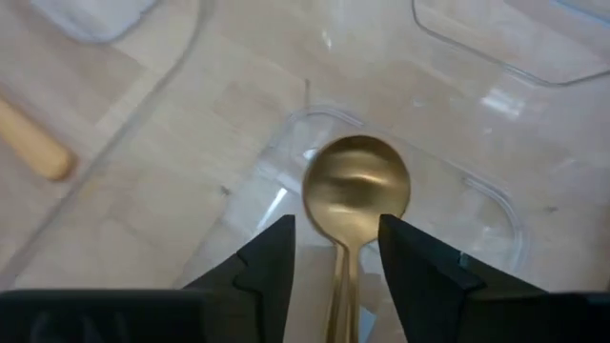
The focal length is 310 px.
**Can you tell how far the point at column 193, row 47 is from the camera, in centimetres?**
20.2 centimetres

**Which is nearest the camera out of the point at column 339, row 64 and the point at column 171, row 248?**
The point at column 171, row 248

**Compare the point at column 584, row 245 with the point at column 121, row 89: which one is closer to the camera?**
The point at column 584, row 245

